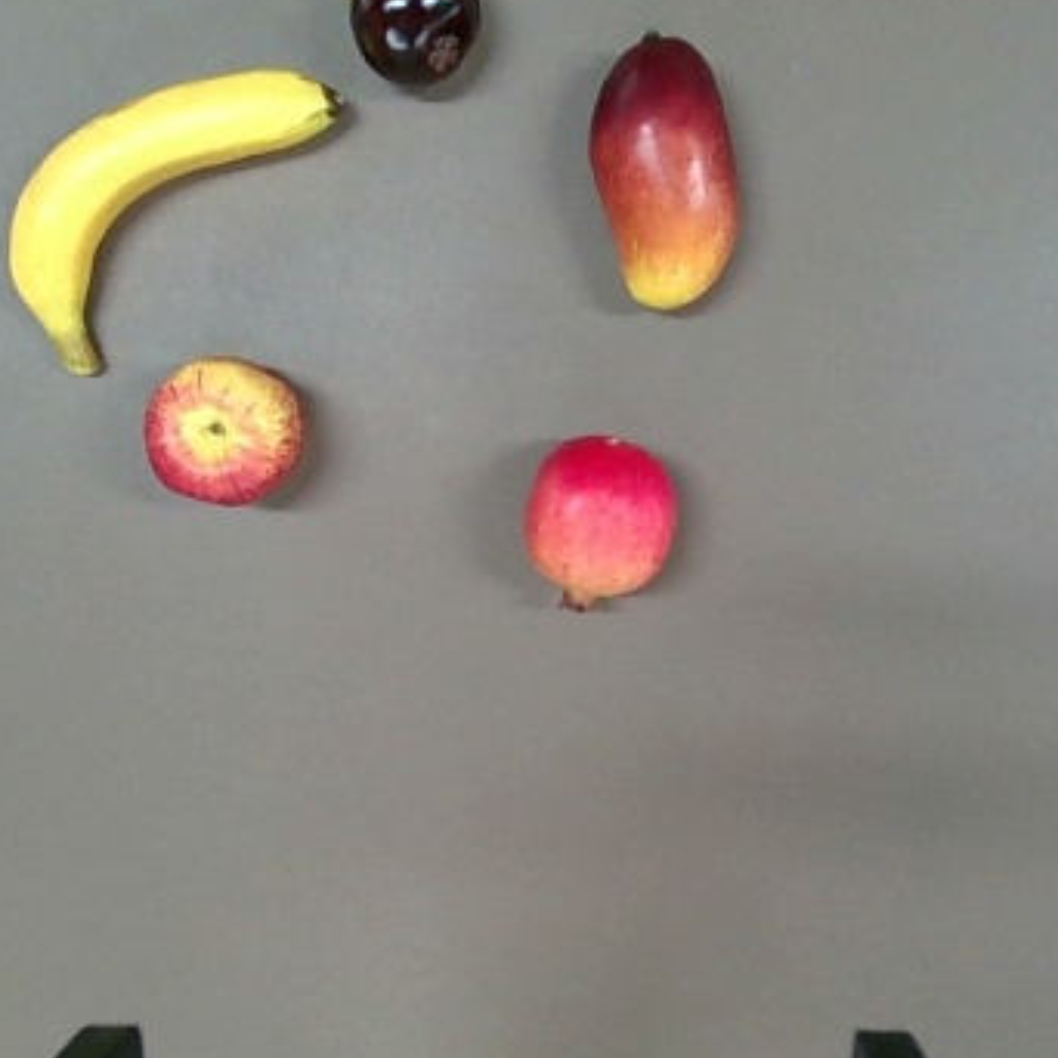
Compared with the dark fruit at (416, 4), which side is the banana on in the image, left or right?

left

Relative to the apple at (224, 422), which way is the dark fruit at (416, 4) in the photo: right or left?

right

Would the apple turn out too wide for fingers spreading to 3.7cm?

yes

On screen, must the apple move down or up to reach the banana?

up

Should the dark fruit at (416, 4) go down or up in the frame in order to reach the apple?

down

